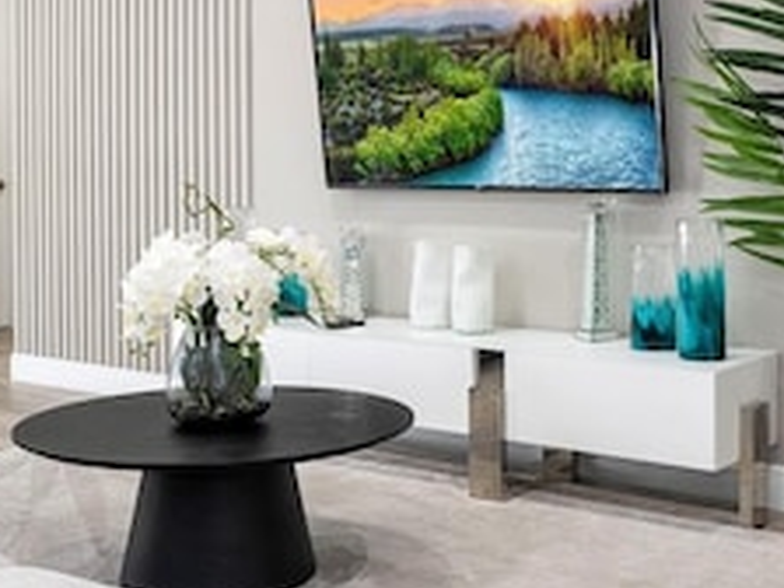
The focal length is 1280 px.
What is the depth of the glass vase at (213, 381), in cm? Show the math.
Endpoints: (166, 385), (272, 385)
Physical span: about 24.1 cm
Span in pixels = 272 - 166 = 106 px
Depth = focal length * physical span / span in pixels = 1280 * 24.1 / 106 = 291.0 cm
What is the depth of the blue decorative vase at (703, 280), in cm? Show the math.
Endpoints: (701, 215), (700, 361)
Physical span: about 40.2 cm
Span in pixels = sqrt((701 - 700)^2 + (361 - 215)^2) = 146 px
Depth = focal length * physical span / span in pixels = 1280 * 40.2 / 146 = 352.4 cm
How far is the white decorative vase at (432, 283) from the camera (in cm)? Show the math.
Endpoints: (431, 238), (428, 329)
Physical span: about 29.2 cm
Span in pixels = sqrt((431 - 428)^2 + (329 - 238)^2) = 91 px
Depth = focal length * physical span / span in pixels = 1280 * 29.2 / 91 = 410.7 cm
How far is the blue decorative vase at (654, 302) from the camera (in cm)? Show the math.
Endpoints: (652, 239), (652, 351)
Physical span: about 32.3 cm
Span in pixels = 351 - 239 = 112 px
Depth = focal length * physical span / span in pixels = 1280 * 32.3 / 112 = 369.1 cm
